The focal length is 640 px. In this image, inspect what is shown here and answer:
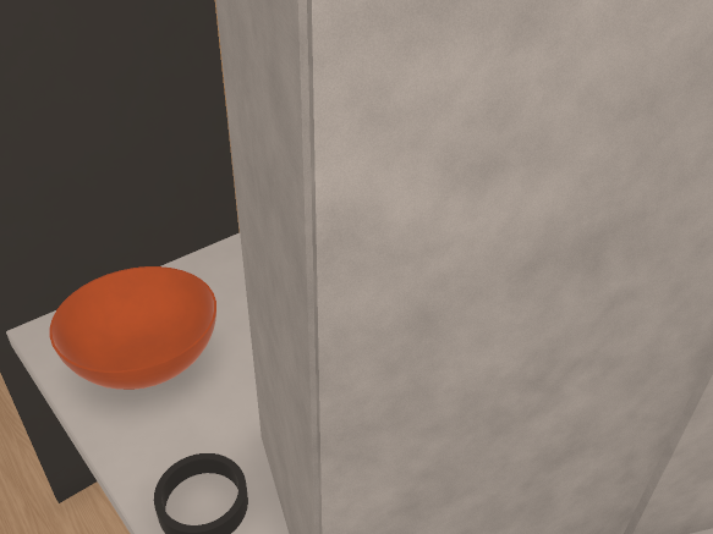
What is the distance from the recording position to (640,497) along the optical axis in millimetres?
582

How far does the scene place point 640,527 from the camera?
599 mm

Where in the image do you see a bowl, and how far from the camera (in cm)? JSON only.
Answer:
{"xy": [135, 326], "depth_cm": 84.5}

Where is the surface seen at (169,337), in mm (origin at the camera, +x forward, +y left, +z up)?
(835, 248, -94)

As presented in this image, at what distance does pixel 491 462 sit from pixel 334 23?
1.106 feet

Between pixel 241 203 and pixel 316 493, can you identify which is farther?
pixel 241 203

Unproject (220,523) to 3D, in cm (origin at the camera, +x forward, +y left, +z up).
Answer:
(60.1, 12.9, -24.4)

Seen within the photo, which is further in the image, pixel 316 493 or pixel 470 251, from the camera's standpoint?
pixel 316 493

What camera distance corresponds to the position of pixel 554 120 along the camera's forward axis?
308 mm

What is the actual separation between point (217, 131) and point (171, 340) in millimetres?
514

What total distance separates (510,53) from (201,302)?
24.76 inches

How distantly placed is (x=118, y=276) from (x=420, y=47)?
67.5 cm

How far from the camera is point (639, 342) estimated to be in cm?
43.9

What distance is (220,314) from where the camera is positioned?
88.3cm

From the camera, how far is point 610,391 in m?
0.46

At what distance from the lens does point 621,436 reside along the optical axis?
50.6 cm

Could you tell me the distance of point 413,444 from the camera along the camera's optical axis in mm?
421

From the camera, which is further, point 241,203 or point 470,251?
point 241,203
